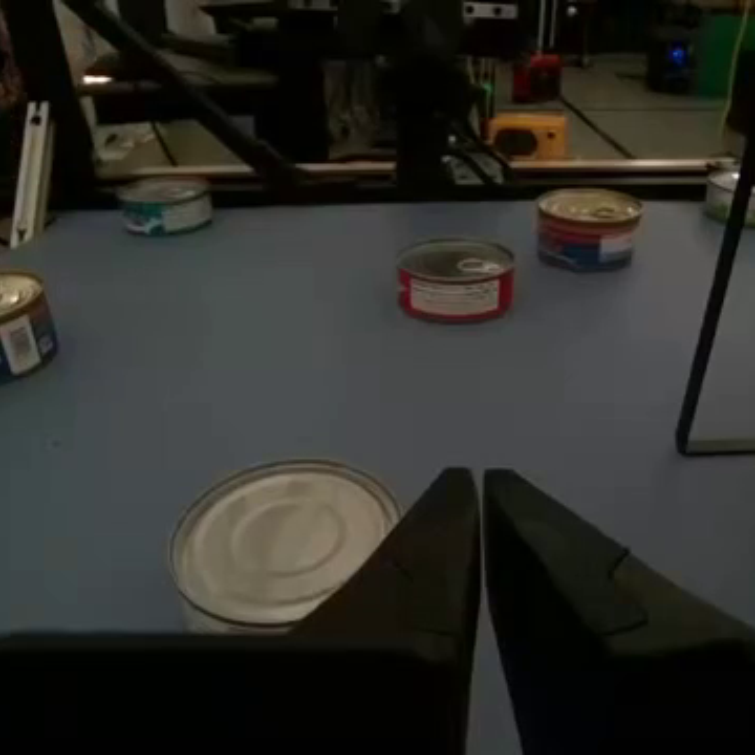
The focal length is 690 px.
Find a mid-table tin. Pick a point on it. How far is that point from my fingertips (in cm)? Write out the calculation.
Where the fingertips would meet: at (484, 496), depth ≈ 10.9 cm
Mid-table tin: at (288, 542), depth ≈ 24.4 cm
Forward = object depth - fingertip depth = 24.4 - 10.9 = 13.5 cm
Right of the fingertips ≈ -5.7 cm
Down from the fingertips ≈ 3.9 cm
Straight-line distance = √(forward² + right² + down²) = √(13.5² + (-5.7)² + 3.9²) = 15.2 cm
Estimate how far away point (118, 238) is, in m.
0.626
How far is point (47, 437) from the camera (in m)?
0.362
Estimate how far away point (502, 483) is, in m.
0.100
